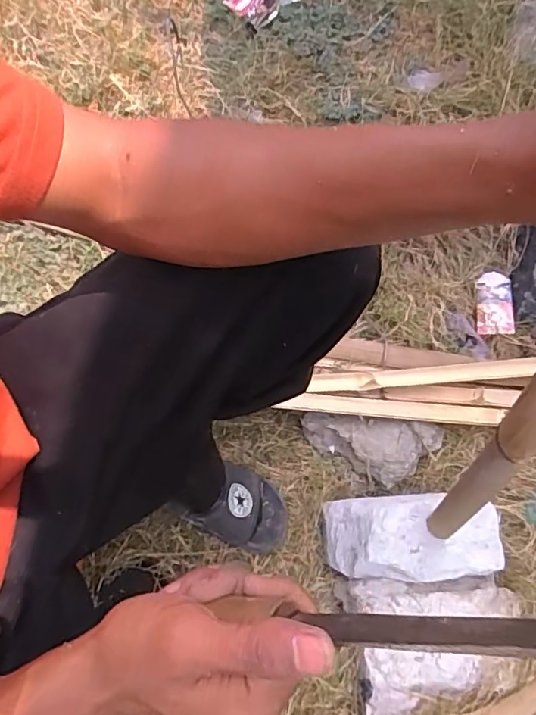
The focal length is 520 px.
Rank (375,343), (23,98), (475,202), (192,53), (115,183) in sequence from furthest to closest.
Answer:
(192,53), (375,343), (115,183), (23,98), (475,202)

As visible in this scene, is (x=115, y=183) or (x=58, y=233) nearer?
(x=115, y=183)

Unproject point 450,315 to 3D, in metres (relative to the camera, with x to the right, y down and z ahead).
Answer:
(0.280, -0.064, 0.796)

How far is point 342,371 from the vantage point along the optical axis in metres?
0.78

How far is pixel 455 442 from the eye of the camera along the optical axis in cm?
75.3

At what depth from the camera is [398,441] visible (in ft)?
2.34

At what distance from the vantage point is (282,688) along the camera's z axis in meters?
0.21

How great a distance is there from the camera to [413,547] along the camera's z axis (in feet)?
1.96

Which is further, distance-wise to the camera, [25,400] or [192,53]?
[192,53]

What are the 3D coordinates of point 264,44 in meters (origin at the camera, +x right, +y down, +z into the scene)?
(-0.007, -0.644, 1.070)

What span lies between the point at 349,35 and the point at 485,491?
3.452ft

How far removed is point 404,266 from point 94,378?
24.92 inches

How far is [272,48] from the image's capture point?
41.56 inches

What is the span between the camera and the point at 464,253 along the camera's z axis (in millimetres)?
851

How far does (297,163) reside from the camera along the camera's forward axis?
236mm

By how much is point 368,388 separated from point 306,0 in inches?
36.64

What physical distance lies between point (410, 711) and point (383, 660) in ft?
0.26

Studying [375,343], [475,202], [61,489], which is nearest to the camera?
[475,202]

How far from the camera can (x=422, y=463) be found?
0.75 metres

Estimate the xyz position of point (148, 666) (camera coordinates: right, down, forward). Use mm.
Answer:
(-48, 123, 207)

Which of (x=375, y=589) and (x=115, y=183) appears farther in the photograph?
(x=375, y=589)

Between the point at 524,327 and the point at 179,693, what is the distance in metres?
0.75

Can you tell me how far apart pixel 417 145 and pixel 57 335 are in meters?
0.26
